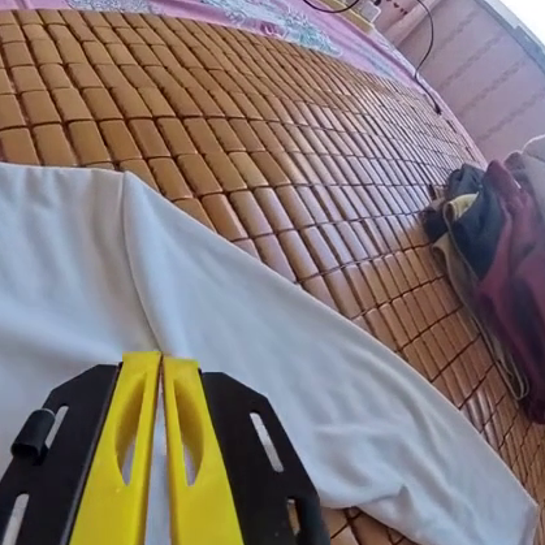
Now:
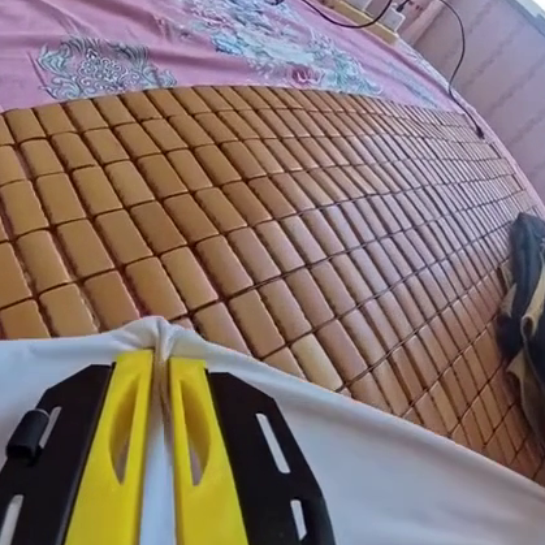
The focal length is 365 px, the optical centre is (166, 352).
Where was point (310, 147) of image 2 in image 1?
[263, 67]
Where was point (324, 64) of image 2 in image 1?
[292, 27]
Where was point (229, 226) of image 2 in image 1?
[189, 87]
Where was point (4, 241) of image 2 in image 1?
[30, 65]
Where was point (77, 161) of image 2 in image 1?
[86, 38]
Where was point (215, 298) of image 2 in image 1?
[172, 115]
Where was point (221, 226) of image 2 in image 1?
[183, 86]
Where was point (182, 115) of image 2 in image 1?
[166, 30]
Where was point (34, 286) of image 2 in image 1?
[48, 86]
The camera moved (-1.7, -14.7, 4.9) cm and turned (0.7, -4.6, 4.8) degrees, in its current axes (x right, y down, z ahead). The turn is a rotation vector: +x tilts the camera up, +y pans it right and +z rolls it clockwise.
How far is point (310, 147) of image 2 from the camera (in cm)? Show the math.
Match in image 1: (263, 67)
Lens distortion: too large to triangulate
Depth ≈ 27.8 cm
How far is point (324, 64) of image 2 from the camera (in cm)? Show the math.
Match in image 1: (292, 27)
Lens distortion: too large to triangulate
Depth ≈ 36.5 cm
